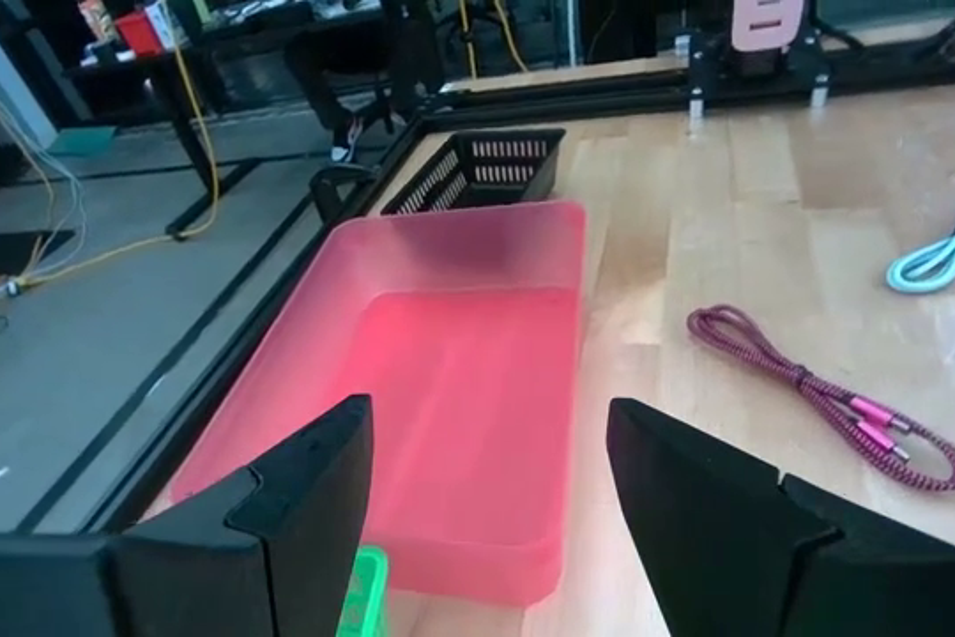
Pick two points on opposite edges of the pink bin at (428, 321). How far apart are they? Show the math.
True size ≈ 19.5 cm
Edge pixels: (239, 380), (572, 406)
Size in pixels = √((572 − 239)² + (406 − 380)²) = 334 px
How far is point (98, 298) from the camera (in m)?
2.36
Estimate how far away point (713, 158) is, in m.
0.52
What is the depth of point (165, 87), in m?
2.44
